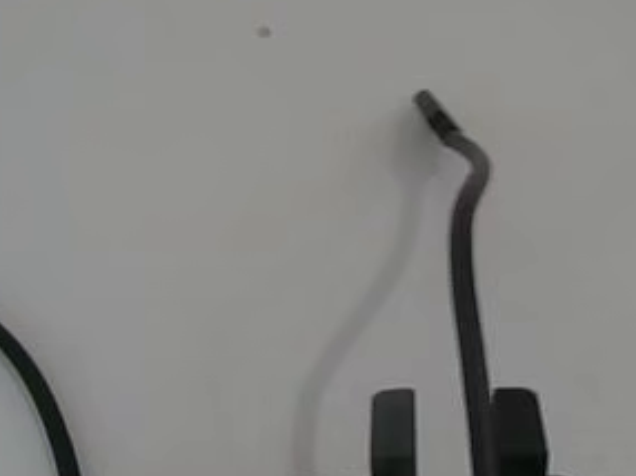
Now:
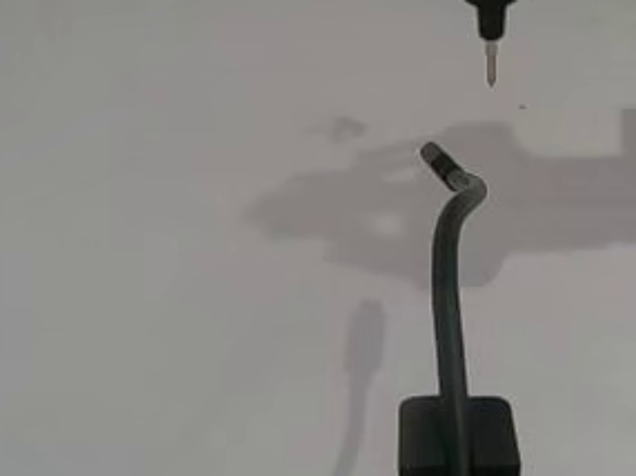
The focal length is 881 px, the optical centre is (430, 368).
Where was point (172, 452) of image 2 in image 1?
[489, 309]
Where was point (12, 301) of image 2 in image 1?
[326, 71]
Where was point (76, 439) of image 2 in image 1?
[372, 253]
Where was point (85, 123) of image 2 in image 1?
out of view
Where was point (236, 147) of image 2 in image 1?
out of view
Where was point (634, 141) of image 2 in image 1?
out of view
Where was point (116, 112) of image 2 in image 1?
out of view
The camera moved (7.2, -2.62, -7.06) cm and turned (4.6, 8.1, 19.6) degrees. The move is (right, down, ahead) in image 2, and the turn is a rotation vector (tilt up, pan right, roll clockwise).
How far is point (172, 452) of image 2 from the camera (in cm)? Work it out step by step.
Same point in image 1: (489, 309)
Lens distortion: small
Without the rotation = (489, 309) rotated by (-4.6, -8.1, -19.6) degrees = (355, 383)
Parallax in x = 355 - 172 = 183 px
Pixels from centre = 355 - 430 = -75 px
Depth = (focal length * move right - pixels from centre * move ahead) / parallax = (881 * 7.2 - (-75) * (-7.06)) / 183 = (6343.2 - 529.5) / 183 = 5813.7 / 183 = 31.8 cm
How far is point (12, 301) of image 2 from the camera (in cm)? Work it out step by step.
Same point in image 1: (326, 71)
Lens distortion: small
Without the rotation = (326, 71) rotated by (-4.6, -8.1, -19.6) degrees = (119, 211)
Parallax in x = 119 - 12 = 107 px
Pixels from centre = 119 - 430 = -311 px
Depth = (focal length * move right - pixels from centre * move ahead) / parallax = (881 * 7.2 - (-311) * (-7.06)) / 107 = (6343.2 - 2195.66) / 107 = 4147.54 / 107 = 38.8 cm
